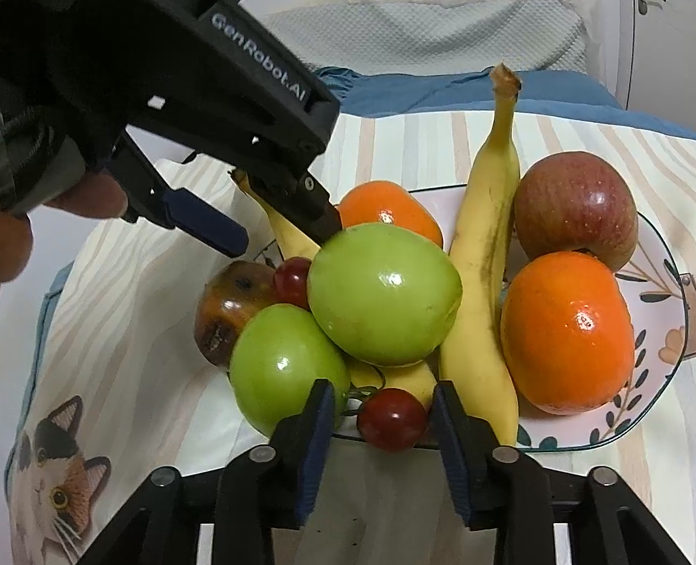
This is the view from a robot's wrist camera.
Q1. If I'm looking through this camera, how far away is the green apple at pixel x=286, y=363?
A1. 12.9 centimetres.

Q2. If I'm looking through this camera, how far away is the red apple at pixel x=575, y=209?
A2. 11.8 centimetres.

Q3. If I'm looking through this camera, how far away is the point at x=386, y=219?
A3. 16.8 centimetres.

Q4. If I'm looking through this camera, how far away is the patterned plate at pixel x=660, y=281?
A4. 11.7 centimetres.

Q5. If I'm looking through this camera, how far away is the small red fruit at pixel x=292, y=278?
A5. 16.3 centimetres.

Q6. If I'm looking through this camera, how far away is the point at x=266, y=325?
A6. 13.9 centimetres.

